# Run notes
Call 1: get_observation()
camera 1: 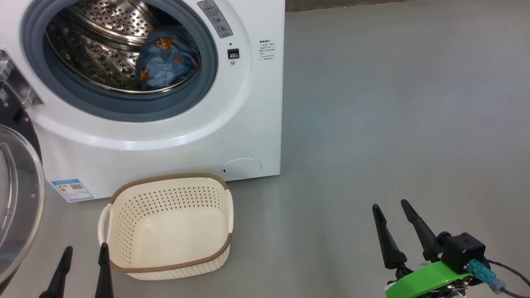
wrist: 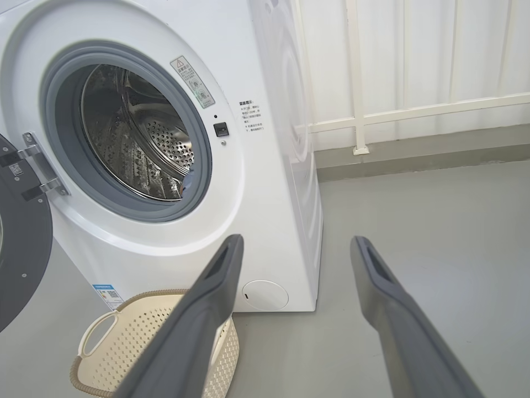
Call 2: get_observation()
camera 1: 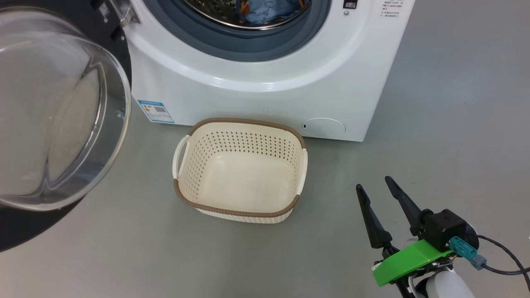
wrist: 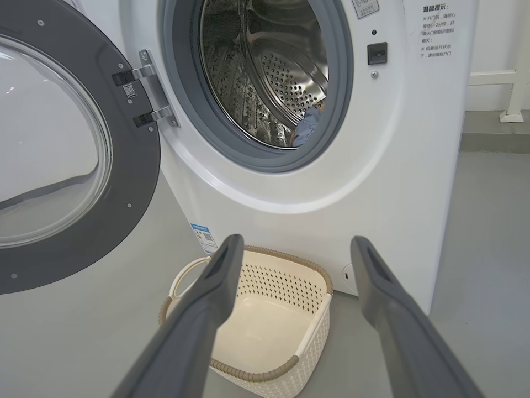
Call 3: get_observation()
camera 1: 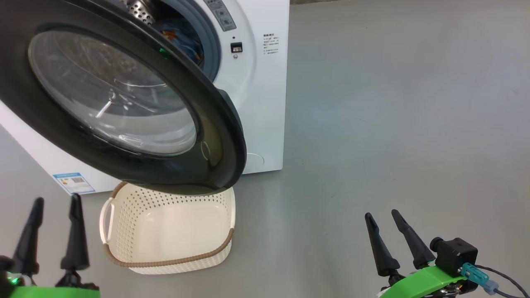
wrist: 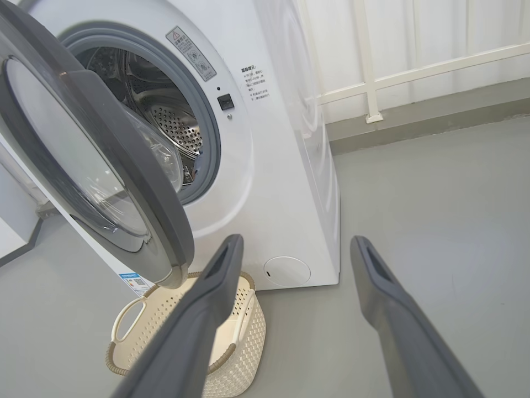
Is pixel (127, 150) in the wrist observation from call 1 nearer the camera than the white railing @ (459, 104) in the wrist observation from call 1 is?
yep
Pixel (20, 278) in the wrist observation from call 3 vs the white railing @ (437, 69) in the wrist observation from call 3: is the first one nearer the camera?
nope
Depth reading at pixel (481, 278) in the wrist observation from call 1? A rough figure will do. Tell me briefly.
About 23 inches from the camera.
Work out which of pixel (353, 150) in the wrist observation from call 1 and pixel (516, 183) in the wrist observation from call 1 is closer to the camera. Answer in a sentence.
Pixel (516, 183) in the wrist observation from call 1 is nearer the lens.
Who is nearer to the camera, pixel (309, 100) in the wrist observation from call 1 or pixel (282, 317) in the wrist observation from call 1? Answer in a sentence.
That would be pixel (282, 317) in the wrist observation from call 1.
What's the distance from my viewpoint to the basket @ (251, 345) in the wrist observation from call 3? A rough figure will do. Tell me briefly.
Close to 19 inches.
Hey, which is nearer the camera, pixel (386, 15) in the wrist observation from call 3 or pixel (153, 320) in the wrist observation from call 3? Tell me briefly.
Pixel (153, 320) in the wrist observation from call 3, it seems.
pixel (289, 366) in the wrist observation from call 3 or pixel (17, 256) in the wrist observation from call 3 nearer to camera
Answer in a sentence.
It looks like pixel (289, 366) in the wrist observation from call 3 is nearer.
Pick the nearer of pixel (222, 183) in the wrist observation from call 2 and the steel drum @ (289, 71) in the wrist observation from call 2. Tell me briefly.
Looks like pixel (222, 183) in the wrist observation from call 2.
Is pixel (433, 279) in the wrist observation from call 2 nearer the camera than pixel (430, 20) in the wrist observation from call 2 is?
nope
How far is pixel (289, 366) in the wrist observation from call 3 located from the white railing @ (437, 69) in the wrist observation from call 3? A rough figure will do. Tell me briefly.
45 inches or so.
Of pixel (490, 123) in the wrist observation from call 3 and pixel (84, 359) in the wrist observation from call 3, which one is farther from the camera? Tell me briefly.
Pixel (490, 123) in the wrist observation from call 3, by depth.
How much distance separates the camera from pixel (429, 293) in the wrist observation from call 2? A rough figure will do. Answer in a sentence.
It's roughly 17 inches from the lens.
